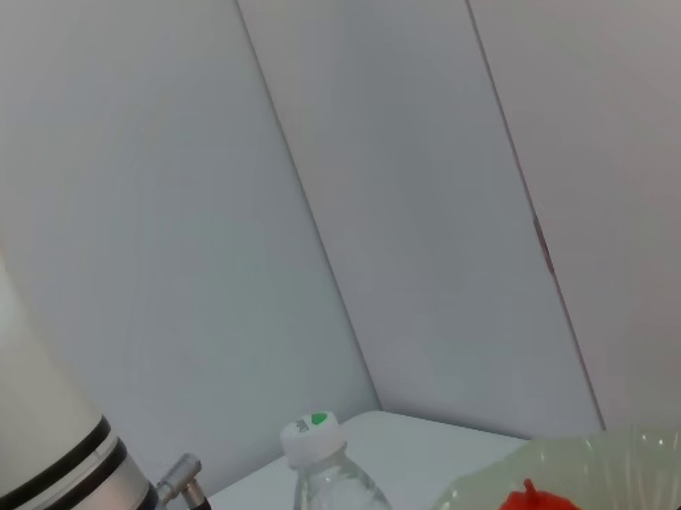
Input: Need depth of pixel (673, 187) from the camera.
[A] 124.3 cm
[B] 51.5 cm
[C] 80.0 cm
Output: [B]
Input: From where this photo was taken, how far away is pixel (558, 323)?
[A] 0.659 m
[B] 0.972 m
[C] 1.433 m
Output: [A]
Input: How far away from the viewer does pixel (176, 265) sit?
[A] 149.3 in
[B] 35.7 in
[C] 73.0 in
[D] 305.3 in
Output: [B]
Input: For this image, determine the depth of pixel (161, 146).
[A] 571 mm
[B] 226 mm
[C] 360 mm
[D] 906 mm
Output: [D]
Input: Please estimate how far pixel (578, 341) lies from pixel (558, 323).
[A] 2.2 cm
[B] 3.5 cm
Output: [A]
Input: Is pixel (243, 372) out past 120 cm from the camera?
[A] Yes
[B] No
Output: [B]
